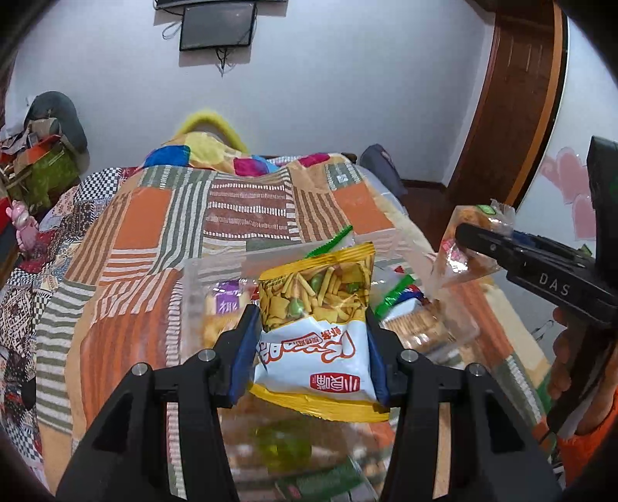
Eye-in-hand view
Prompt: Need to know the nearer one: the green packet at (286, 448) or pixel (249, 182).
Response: The green packet at (286, 448).

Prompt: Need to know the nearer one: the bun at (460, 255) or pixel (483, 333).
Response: The bun at (460, 255).

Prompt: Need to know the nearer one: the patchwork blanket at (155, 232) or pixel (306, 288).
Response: Pixel (306, 288).

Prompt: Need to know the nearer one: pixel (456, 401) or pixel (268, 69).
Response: Pixel (456, 401).

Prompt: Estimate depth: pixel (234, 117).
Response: 48.0 in.

